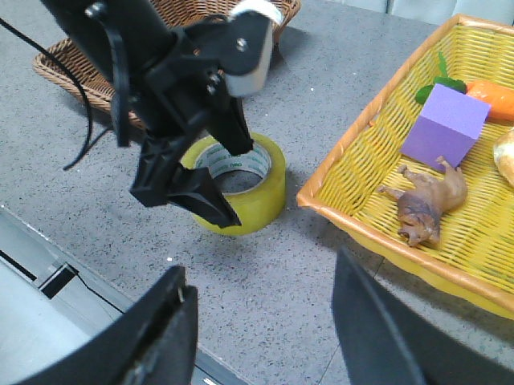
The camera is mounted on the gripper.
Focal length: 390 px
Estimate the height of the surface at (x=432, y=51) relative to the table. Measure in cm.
~6.8 cm
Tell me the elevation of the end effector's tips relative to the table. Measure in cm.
~22.9 cm
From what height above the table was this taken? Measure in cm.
~33.7 cm
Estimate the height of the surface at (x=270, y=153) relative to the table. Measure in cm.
~4.8 cm
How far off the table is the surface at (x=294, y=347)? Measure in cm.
~0.0 cm
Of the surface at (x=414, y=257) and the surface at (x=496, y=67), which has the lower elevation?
the surface at (x=496, y=67)
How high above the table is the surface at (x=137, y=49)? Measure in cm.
~21.5 cm
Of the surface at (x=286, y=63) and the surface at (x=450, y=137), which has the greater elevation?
the surface at (x=450, y=137)
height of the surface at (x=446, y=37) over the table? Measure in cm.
~7.1 cm
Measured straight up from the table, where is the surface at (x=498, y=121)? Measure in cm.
~1.8 cm
